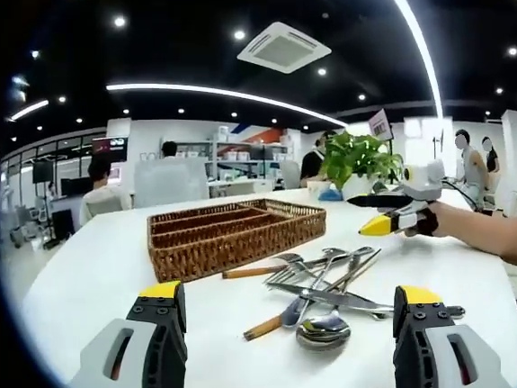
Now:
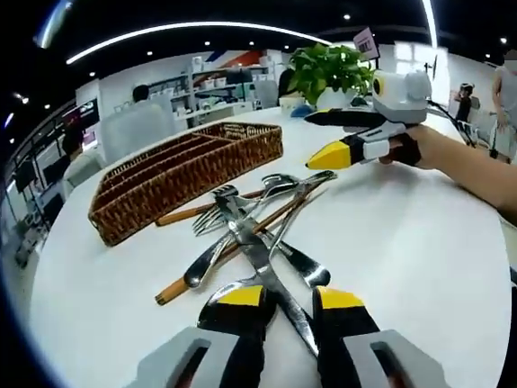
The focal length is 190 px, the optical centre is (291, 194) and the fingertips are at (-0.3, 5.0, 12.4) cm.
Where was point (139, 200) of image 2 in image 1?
[209, 251]
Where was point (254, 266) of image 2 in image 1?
[336, 306]
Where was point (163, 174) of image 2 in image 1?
[233, 234]
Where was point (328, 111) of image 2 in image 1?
[367, 195]
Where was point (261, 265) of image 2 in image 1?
[344, 305]
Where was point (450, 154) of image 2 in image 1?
[461, 221]
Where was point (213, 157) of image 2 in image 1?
[277, 228]
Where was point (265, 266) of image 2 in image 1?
[344, 308]
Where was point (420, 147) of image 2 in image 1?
[438, 218]
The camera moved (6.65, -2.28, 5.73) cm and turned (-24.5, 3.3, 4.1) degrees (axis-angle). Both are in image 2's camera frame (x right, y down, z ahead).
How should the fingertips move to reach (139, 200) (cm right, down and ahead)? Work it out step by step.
Same point in image 1: (209, 251)
Lens distortion: too large to triangulate
Estimated depth: about 17.9 cm
Right of the camera: about -18.7 cm
Down from the camera: about 0.7 cm
Offset = (right, down, depth) - fingertips = (-18.7, 0.7, 17.9) - (-0.3, 5.0, 12.4) = (-18.4, -4.3, 5.5) cm
Between the fingers? no
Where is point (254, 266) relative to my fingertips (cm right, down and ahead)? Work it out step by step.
Same point in image 1: (336, 306)
Lens distortion: too large to triangulate
Estimated depth: about 13.4 cm
Right of the camera: about -2.8 cm
Down from the camera: about 5.4 cm
Offset = (right, down, depth) - fingertips = (-2.8, 5.4, 13.4) - (-0.3, 5.0, 12.4) = (-2.5, 0.4, 1.0) cm
Between the fingers? maybe
